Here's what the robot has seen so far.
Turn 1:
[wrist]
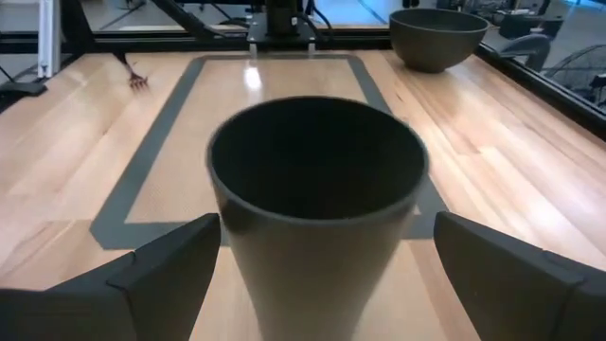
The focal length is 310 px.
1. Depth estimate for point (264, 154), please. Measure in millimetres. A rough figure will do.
about 128 millimeters
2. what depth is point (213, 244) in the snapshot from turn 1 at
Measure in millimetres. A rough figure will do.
about 100 millimeters
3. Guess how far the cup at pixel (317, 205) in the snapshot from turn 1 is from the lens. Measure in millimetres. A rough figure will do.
about 145 millimeters
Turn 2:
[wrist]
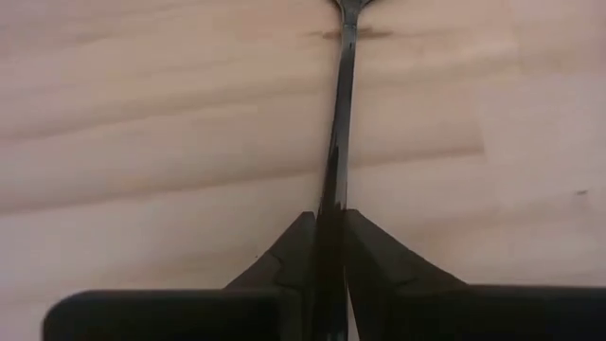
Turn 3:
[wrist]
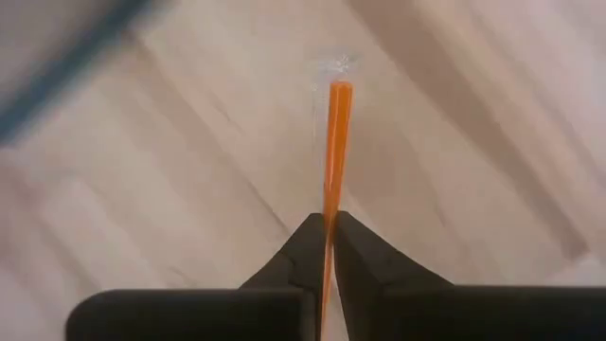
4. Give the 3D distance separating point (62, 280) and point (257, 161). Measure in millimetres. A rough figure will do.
about 161 millimeters
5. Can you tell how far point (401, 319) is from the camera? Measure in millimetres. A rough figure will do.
about 52 millimeters
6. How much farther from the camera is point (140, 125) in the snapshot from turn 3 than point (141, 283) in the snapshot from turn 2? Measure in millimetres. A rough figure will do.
91 millimeters
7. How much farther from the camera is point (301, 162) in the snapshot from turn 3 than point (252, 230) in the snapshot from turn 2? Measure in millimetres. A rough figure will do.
87 millimeters
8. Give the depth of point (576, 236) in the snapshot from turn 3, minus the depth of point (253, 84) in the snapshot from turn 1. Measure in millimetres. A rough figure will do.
-275 millimeters
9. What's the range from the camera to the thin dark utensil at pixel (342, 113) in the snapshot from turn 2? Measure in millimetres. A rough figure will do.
about 100 millimeters
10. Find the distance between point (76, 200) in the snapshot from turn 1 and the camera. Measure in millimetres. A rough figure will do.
about 266 millimeters
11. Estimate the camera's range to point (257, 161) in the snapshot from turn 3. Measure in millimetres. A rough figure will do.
about 186 millimeters
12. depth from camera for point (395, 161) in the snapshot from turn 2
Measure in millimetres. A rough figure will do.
about 99 millimeters
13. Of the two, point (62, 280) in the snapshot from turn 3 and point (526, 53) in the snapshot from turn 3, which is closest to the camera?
point (526, 53) in the snapshot from turn 3
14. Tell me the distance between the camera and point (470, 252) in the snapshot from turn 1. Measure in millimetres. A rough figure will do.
about 88 millimeters
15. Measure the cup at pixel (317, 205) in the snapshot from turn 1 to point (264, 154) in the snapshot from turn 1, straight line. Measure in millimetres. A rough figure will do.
about 36 millimeters
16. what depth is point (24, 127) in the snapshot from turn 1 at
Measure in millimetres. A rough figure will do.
about 356 millimeters
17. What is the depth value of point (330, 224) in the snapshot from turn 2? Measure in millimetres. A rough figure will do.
about 98 millimeters
